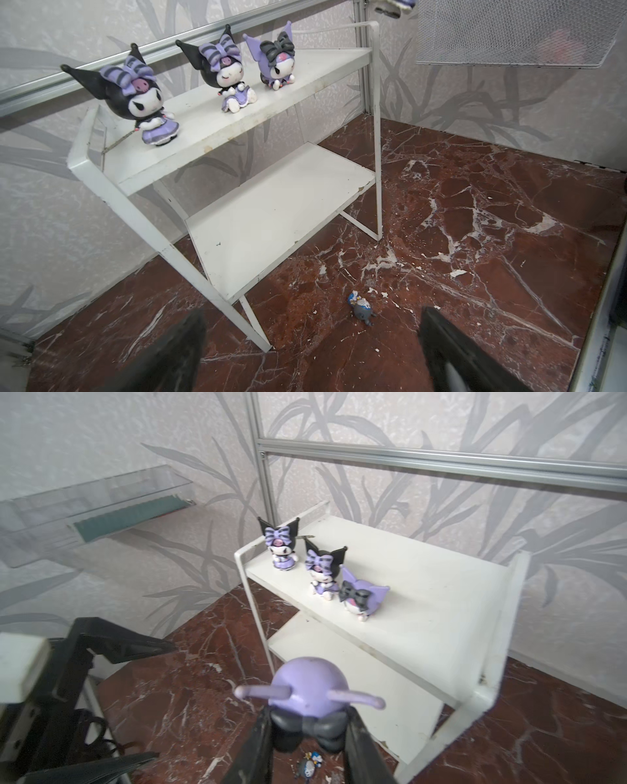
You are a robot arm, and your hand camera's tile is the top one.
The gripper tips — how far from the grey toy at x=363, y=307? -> The grey toy at x=363, y=307 is 29.9 centimeters away.
